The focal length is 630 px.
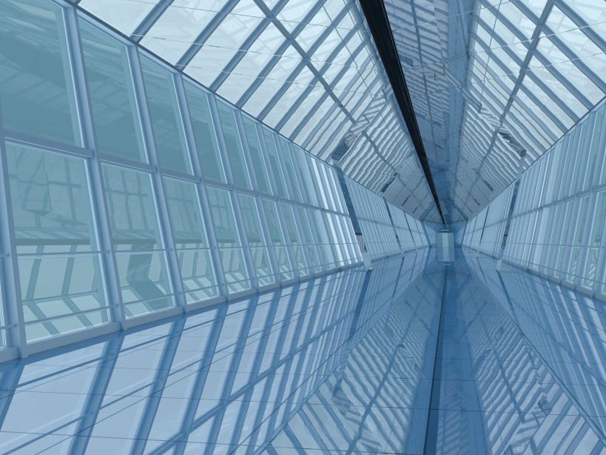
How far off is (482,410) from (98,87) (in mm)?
39112

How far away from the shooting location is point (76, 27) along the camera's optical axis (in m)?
9.05

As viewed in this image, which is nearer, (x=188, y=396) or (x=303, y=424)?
(x=303, y=424)

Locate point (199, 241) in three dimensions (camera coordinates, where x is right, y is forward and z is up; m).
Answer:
(-4.84, 31.11, -0.52)

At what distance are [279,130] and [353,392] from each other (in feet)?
51.1

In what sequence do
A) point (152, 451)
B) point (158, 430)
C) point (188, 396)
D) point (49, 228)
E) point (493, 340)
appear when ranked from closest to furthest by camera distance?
point (152, 451) < point (158, 430) < point (188, 396) < point (493, 340) < point (49, 228)

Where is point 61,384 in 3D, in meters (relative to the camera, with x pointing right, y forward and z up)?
(-1.88, 5.57, -1.16)

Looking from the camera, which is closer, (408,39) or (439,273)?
(408,39)

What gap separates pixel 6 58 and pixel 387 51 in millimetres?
42509

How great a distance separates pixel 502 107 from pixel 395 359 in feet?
29.8

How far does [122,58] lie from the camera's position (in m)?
39.7

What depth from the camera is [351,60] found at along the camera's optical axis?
9.13 meters

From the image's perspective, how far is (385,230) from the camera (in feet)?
143

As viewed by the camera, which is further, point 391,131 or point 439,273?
point 439,273

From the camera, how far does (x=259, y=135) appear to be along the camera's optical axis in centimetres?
1886

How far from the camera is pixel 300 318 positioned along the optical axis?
988 centimetres

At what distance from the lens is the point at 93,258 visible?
3650cm

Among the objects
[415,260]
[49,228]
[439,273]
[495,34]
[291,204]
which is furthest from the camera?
[49,228]

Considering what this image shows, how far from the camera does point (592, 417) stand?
4445 mm

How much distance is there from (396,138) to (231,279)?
1539 cm

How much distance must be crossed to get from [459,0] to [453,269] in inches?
774

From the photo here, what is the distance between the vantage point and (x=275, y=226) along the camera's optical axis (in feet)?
106

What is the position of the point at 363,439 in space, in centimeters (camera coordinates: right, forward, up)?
(35, 405, -114)
